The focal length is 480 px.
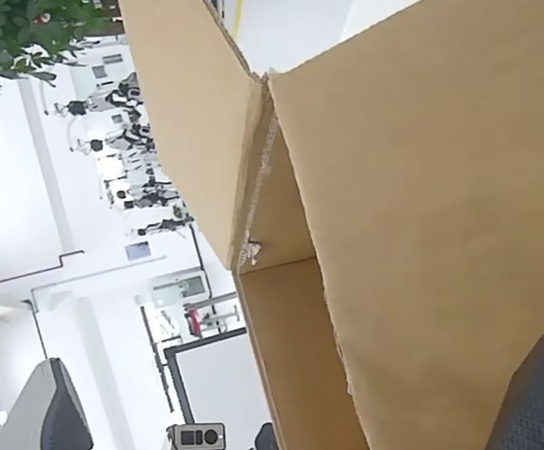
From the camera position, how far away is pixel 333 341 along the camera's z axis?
17.13 inches

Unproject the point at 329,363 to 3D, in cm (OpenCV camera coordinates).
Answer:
(5.0, 13.6, 43.0)

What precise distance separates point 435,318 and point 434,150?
5.5 cm

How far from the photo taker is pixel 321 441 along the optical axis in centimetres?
41.1

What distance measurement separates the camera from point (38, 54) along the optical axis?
112.56 inches

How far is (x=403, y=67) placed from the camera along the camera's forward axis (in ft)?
0.53

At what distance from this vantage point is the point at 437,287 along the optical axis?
0.15 meters

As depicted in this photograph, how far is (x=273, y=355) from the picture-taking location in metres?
0.43

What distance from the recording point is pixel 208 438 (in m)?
0.53

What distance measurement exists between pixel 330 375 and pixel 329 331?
0.04m

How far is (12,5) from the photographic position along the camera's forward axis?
2.75 metres

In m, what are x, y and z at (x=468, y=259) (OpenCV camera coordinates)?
(0.063, 0.014, 0.153)

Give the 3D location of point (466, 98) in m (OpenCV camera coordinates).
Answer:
(0.061, -0.038, 0.157)

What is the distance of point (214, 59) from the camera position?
0.20 metres
